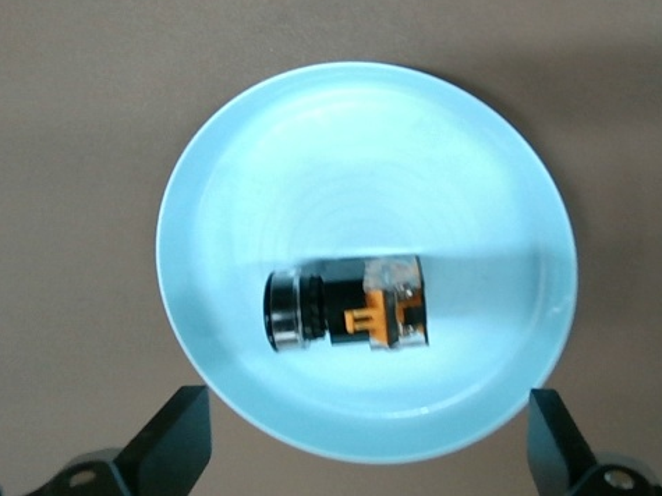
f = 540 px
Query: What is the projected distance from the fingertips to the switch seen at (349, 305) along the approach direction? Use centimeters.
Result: 5.5 cm
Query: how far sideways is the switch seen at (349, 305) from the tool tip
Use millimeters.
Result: left by 11 mm
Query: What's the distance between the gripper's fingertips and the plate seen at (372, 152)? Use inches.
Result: 4.4 in
